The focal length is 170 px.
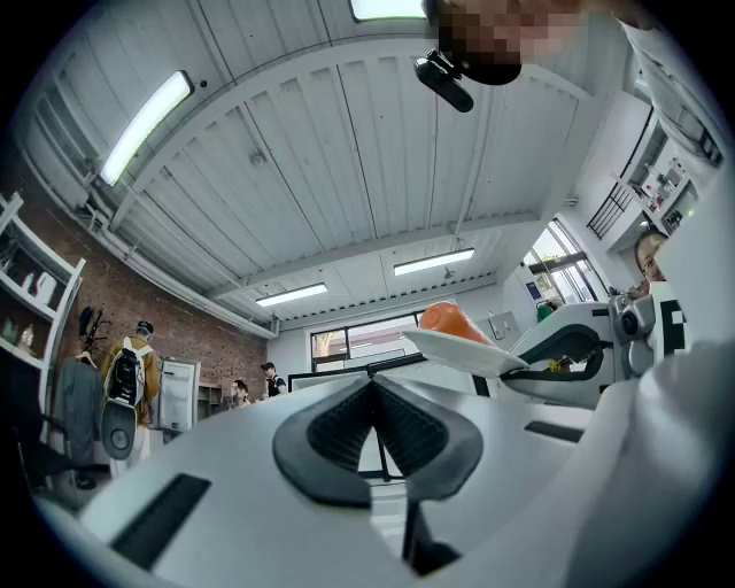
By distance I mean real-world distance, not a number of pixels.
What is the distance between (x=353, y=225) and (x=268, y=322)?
3.365 m

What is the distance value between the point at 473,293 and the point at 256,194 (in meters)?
4.379

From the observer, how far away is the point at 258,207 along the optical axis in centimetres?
154.3

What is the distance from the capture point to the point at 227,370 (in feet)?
8.478

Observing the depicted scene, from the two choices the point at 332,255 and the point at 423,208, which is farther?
the point at 332,255

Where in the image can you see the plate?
(465, 351)

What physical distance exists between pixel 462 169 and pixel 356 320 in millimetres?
3511

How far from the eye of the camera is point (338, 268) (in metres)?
2.665

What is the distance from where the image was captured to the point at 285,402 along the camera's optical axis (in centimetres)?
8.3

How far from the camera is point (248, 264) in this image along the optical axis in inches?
87.22

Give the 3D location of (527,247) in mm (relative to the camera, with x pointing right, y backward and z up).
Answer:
(2822, -2412, 824)

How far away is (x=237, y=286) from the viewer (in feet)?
7.760

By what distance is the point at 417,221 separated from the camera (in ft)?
6.882

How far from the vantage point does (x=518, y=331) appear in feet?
8.879

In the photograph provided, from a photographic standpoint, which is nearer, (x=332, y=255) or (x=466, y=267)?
(x=332, y=255)

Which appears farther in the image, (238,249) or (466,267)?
(466,267)

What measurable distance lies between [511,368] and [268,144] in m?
1.886

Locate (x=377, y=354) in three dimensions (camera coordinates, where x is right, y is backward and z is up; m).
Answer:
(0.171, -3.704, -1.344)
